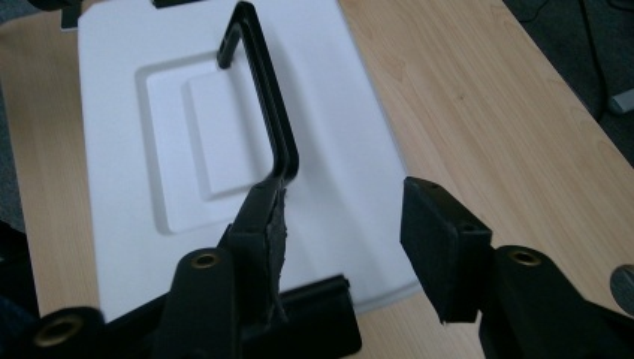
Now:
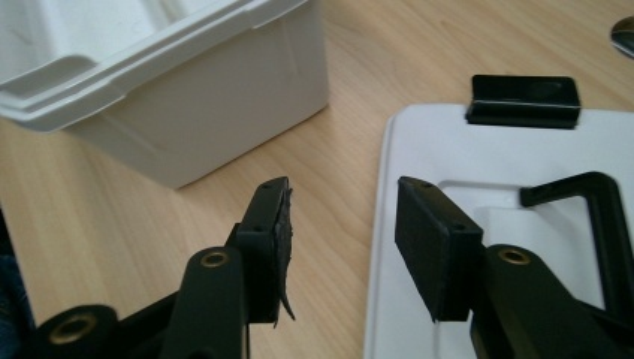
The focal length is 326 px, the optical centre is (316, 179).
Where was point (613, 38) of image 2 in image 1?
[614, 283]
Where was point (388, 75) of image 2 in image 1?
hidden
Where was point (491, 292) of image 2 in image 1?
on the gripper
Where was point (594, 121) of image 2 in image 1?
out of view
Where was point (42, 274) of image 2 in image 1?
out of view
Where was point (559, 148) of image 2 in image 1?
out of view
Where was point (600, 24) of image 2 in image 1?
[607, 265]
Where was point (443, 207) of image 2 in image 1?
on the gripper
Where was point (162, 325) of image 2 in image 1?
on the gripper
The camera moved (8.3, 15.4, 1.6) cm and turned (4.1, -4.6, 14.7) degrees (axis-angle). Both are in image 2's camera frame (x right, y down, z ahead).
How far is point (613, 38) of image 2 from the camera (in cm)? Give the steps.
In image 1: (614, 283)
Lens distortion: small
Corrected for the turn = (614, 283) rotated by (-4.1, 4.6, -14.7) degrees = (694, 227)
Disparity in y = 227 - 38 = 189 px
Pixels from centre = 227 - 179 = 48 px
Depth = (focal length * move down - pixels from centre * move ahead) / disparity = (326 * 15.4 - 48 * 1.6) / 189 = (5020.4 - 76.8) / 189 = 4943.6 / 189 = 26.2 cm
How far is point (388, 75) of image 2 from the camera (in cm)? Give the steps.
In image 1: hidden, so can't triangulate
Depth by eye: about 27.8 cm
